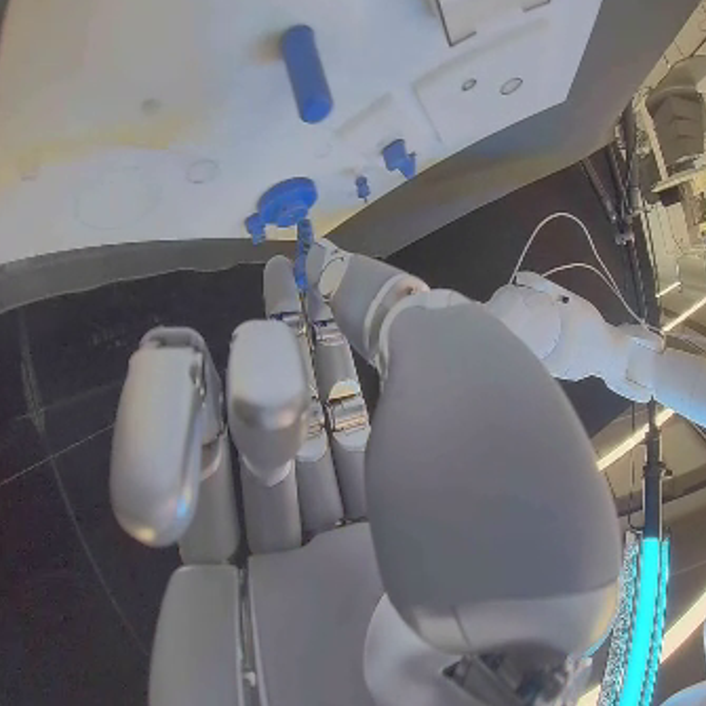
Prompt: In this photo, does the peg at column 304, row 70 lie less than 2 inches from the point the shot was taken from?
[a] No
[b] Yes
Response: a

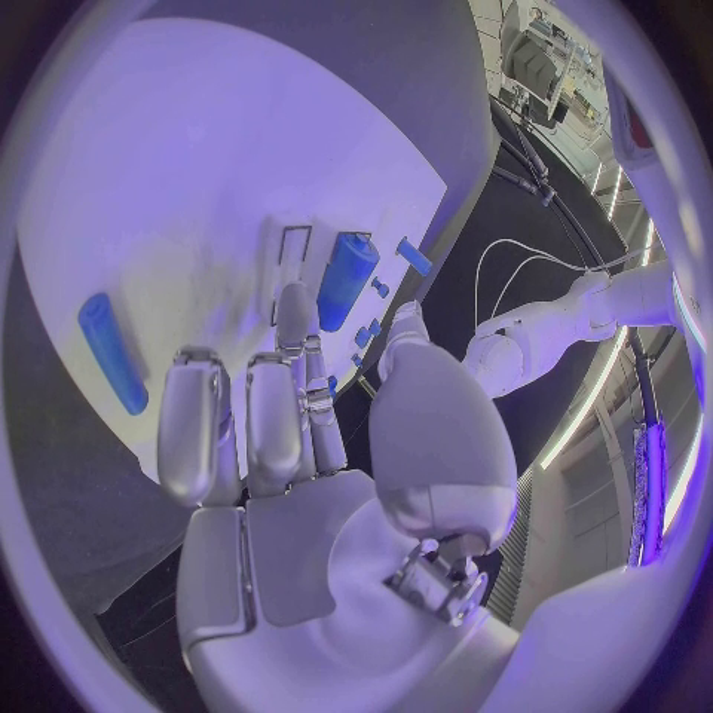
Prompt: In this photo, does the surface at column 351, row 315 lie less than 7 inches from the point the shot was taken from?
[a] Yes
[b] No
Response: b

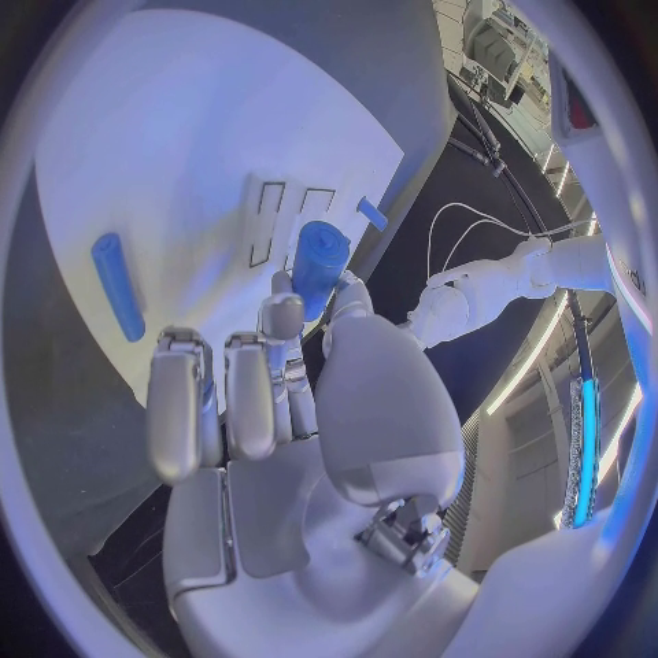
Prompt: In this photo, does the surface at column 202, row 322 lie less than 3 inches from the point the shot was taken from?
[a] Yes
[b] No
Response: b

